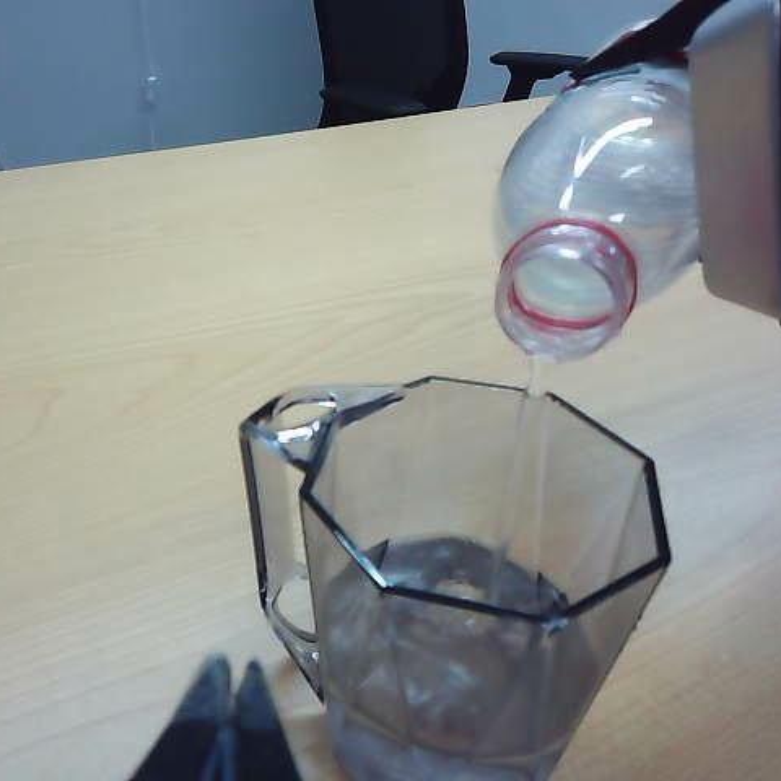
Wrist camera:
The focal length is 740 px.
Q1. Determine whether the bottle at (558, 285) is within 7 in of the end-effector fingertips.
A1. yes

